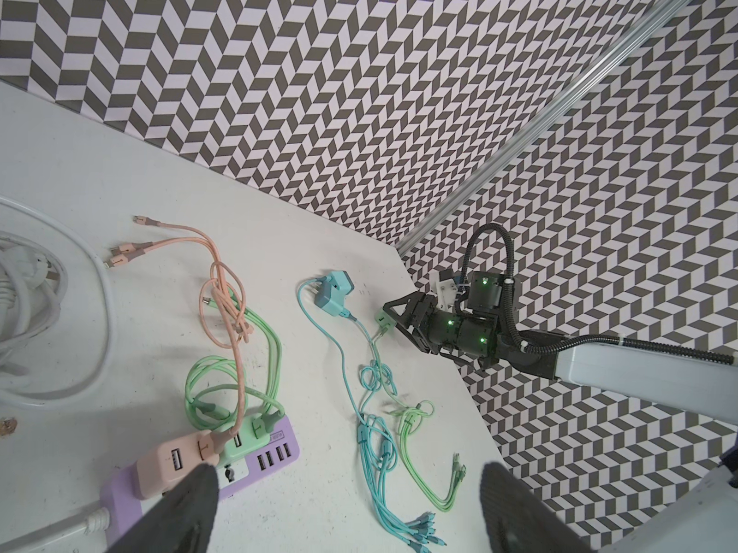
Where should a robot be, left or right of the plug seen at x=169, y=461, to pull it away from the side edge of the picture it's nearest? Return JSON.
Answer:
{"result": "right"}
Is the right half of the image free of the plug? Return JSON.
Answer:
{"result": "yes"}
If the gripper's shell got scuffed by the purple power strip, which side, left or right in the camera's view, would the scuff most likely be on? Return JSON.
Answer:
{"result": "left"}
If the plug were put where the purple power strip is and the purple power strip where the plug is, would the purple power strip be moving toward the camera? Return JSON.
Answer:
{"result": "yes"}
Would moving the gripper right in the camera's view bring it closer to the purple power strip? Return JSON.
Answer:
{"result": "no"}
